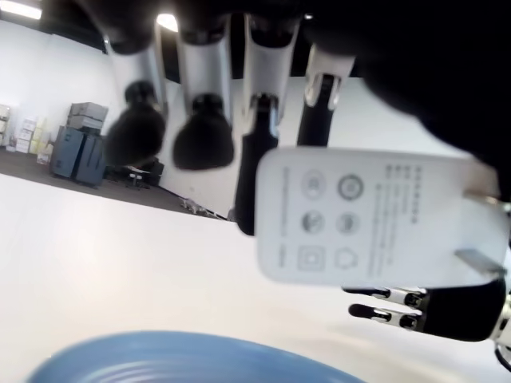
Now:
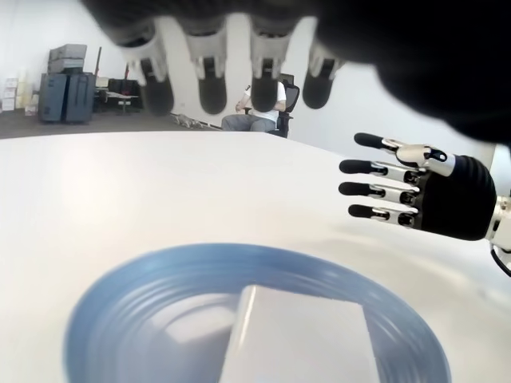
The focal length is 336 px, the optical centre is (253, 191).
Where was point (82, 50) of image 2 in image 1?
[103, 112]
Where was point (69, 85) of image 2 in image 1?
[84, 144]
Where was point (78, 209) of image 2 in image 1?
[69, 265]
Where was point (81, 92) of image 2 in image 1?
[95, 154]
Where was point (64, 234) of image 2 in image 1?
[49, 285]
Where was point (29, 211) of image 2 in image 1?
[19, 252]
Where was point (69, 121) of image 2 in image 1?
[79, 181]
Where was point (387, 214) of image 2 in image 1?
[389, 315]
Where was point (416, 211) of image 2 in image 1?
[420, 313]
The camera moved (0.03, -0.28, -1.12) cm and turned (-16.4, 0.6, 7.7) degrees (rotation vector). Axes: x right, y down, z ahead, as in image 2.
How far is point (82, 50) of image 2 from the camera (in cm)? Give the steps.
In image 1: (103, 112)
Lens distortion: too large to triangulate
Estimated depth: about 430.4 cm
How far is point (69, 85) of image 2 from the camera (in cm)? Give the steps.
In image 1: (84, 144)
Lens distortion: too large to triangulate
Estimated depth: about 397.7 cm
